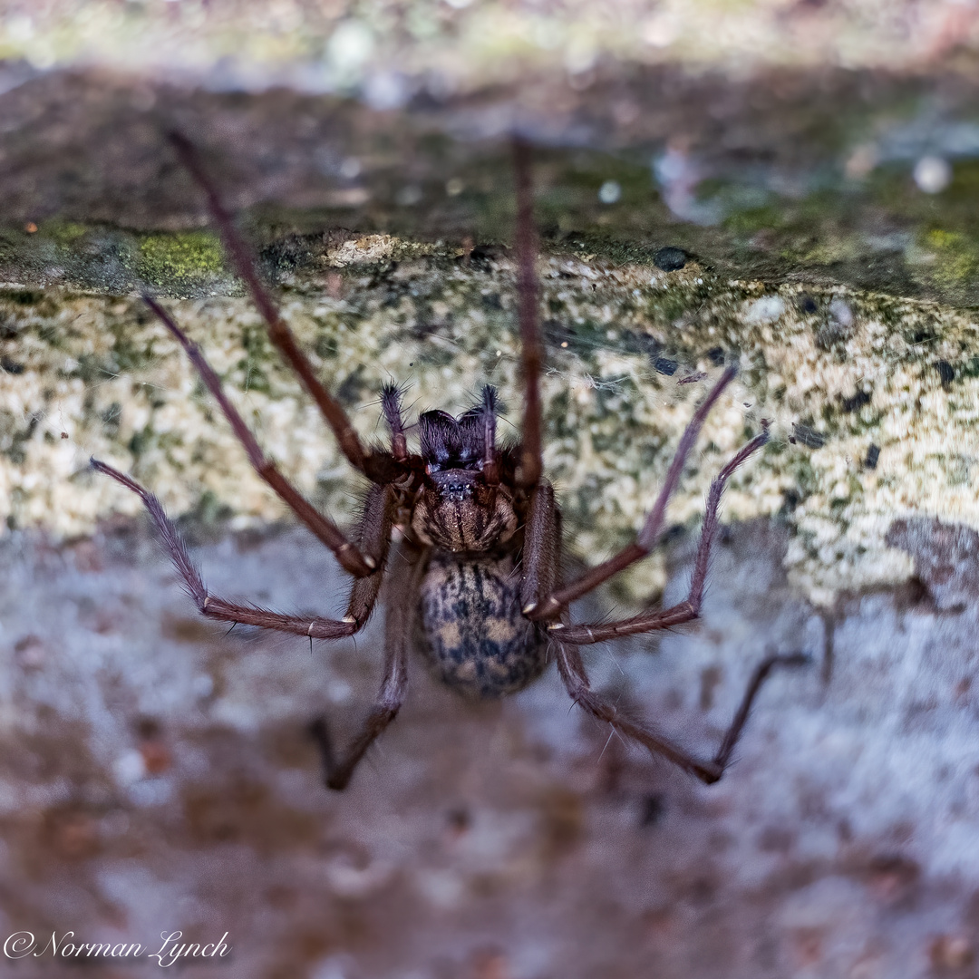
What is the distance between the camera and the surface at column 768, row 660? 9.0 cm.
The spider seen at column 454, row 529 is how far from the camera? 8.7 cm.
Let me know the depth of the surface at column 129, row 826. 9.6 cm.
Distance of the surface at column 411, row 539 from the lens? 9.1 cm.
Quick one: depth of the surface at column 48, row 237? 7.5 cm.
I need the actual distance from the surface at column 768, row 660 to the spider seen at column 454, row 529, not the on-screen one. 2.5 cm.
